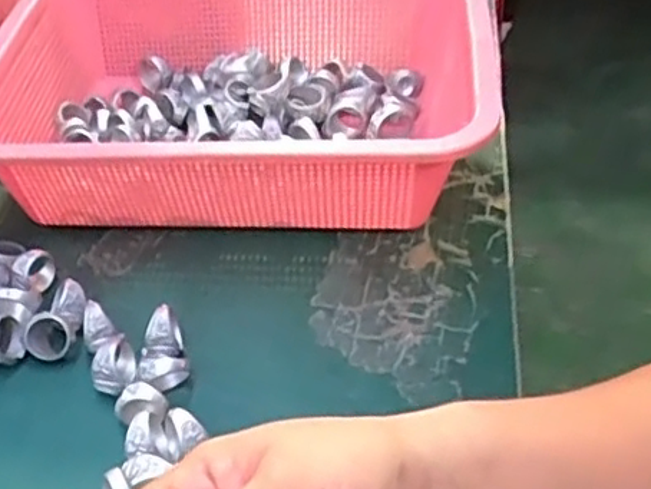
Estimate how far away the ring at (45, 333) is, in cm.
42.9
